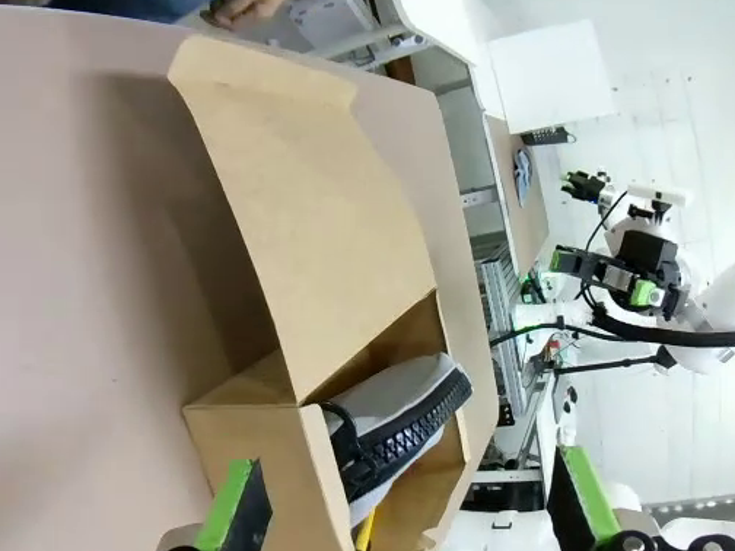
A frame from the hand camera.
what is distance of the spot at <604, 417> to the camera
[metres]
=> Depth: 3.310 m.
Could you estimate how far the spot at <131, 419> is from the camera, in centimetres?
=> It's 26.2 cm away.
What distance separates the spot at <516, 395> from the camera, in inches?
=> I'd say 74.3 in.
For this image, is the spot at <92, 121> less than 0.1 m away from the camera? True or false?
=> false
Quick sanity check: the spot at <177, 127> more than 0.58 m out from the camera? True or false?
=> false
